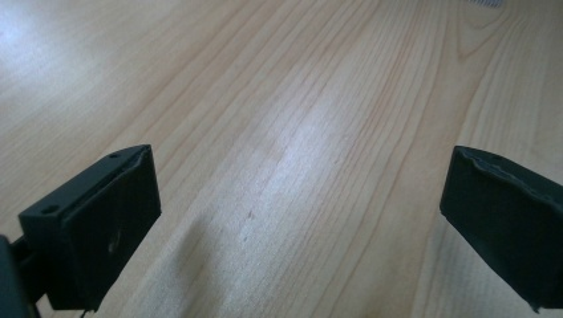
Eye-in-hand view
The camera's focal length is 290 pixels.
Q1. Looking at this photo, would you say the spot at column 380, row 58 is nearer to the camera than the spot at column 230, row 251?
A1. no

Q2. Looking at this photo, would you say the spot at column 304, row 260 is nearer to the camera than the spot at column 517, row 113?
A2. yes

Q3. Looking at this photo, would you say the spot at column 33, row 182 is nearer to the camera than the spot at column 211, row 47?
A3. yes

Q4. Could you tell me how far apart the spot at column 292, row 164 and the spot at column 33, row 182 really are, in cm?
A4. 11.5 cm

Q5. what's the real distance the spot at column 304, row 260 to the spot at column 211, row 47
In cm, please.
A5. 12.6 cm

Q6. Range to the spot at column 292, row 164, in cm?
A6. 12.5 cm

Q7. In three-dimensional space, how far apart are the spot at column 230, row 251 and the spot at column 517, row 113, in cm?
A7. 14.4 cm

